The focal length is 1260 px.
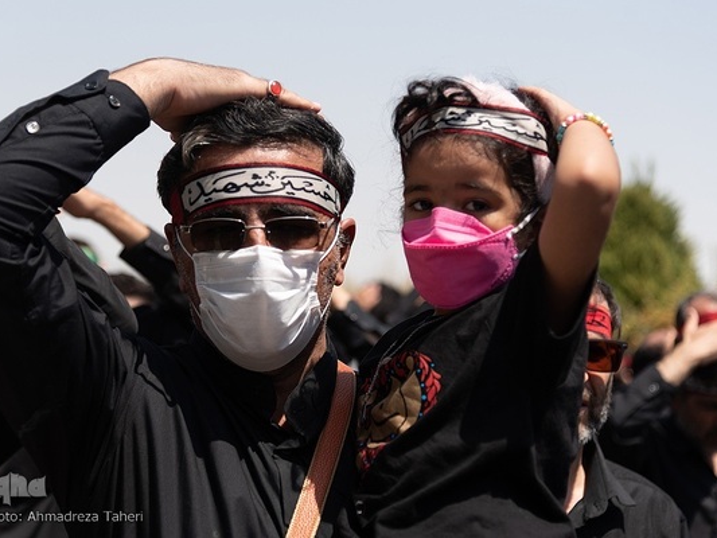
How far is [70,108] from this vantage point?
3.00 meters

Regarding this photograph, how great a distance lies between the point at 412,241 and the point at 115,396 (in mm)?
809

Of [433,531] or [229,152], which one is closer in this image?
[433,531]

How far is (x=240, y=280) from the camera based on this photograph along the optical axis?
3228 mm

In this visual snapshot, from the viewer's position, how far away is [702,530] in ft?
21.3

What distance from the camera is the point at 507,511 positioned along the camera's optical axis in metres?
2.76

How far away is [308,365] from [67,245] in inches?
34.4

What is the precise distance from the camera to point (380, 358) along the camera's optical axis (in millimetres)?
3293

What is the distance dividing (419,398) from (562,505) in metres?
0.40

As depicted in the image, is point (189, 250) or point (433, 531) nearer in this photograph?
point (433, 531)

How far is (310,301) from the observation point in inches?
131

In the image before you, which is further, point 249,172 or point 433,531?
point 249,172

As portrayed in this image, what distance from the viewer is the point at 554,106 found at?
3.00 metres

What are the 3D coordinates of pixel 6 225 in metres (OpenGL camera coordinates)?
(-0.78, 0.10, -2.81)

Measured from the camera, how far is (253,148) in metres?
3.35

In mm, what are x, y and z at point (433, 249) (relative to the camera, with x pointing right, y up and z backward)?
(175, 45, -2937)

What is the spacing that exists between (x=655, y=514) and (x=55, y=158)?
2.54 meters

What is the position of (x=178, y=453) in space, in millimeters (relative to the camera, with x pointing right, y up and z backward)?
(-439, -450, -3076)

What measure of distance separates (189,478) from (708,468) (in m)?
4.35

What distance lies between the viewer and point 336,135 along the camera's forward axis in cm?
359

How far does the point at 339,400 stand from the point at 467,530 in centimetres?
66
